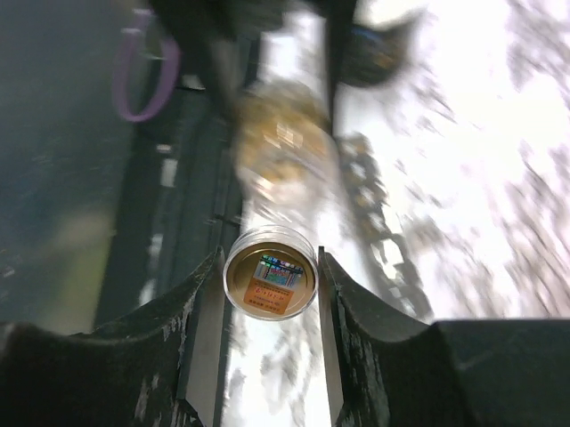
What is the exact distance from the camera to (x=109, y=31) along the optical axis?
50.1cm

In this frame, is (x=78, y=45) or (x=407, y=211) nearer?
(x=407, y=211)

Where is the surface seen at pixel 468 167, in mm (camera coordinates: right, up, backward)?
(194, 51, -372)

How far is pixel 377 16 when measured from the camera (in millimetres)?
319

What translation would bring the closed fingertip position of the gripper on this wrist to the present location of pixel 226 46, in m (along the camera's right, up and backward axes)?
(-0.027, 0.111, -0.039)

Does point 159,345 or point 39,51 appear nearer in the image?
point 159,345

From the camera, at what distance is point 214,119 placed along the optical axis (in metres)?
0.44

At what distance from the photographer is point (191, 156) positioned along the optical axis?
16.75 inches

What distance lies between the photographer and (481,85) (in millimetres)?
396

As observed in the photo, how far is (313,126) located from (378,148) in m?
0.23

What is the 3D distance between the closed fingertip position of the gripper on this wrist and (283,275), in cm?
1.0

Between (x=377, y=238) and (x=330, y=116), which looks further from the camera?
(x=377, y=238)

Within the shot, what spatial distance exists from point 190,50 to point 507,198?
0.34 meters

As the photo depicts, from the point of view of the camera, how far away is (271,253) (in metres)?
0.14

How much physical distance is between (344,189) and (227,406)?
0.25 meters

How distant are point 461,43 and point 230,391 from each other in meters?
0.47

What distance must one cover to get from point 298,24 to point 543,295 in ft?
1.38

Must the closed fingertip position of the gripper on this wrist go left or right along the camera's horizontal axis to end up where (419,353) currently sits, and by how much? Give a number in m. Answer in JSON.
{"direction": "right", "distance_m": 0.021}

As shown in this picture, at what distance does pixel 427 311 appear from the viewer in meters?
0.32

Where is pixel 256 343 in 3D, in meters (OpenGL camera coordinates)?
(-0.031, -0.130, -0.353)

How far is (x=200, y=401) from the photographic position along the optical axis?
8.7 cm

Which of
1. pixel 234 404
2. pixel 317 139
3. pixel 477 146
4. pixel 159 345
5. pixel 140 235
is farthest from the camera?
pixel 140 235

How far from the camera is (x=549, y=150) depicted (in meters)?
0.36

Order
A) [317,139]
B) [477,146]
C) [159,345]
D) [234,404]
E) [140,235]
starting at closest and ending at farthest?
[159,345]
[317,139]
[234,404]
[477,146]
[140,235]

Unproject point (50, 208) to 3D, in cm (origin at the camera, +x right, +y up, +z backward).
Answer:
(-29.7, 0.8, -43.3)

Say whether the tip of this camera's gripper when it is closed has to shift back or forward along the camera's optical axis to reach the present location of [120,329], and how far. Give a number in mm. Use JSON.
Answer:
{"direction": "back", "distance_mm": 77}

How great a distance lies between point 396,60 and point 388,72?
1.6 centimetres
